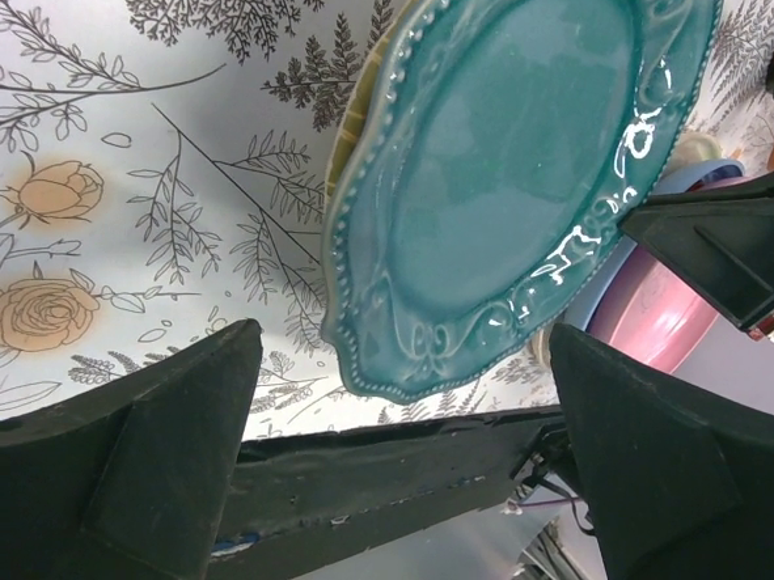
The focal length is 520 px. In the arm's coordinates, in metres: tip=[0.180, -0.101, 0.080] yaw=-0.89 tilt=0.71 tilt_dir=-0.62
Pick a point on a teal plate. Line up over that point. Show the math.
Teal plate: at (537, 88)
Where the gripper would land: (372, 303)
Offset right in the picture ~ 0.081 m
Offset up in the picture ~ 0.044 m
Picture right, in the arm's axes = (cos(yaw), sin(yaw)) = (cos(-0.89), sin(-0.89)) = (0.629, -0.777)
Picture up, in the arm's axes = (-sin(yaw), cos(yaw)) = (0.777, 0.629)
Move = offset right * picture right + offset up * picture up = 0.081 * (0.629, -0.777) + 0.044 * (0.777, 0.629) = (0.085, -0.035) m
Goal = tip + move = (0.180, -0.101) + (0.085, -0.035) = (0.265, -0.136) m
Length of the move = sqrt(0.085**2 + (-0.035)**2) = 0.092 m
Lined up before moving (within 0.02 m)? 0.092 >= 0.02, so no
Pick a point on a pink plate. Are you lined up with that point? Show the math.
Pink plate: at (650, 317)
Where the gripper would land: (372, 303)
Offset right in the picture ~ 0.275 m
Offset up in the picture ~ -0.190 m
Picture right, in the arm's axes = (cos(yaw), sin(yaw)) = (cos(-0.89), sin(-0.89)) = (0.629, -0.777)
Picture up, in the arm's axes = (-sin(yaw), cos(yaw)) = (0.777, 0.629)
Move = offset right * picture right + offset up * picture up = 0.275 * (0.629, -0.777) + (-0.190) * (0.777, 0.629) = (0.025, -0.333) m
Goal = tip + move = (0.180, -0.101) + (0.025, -0.333) = (0.205, -0.434) m
Length of the move = sqrt(0.025**2 + (-0.333)**2) = 0.334 m
Lined up (within 0.02 m)? 0.334 >= 0.02, so no
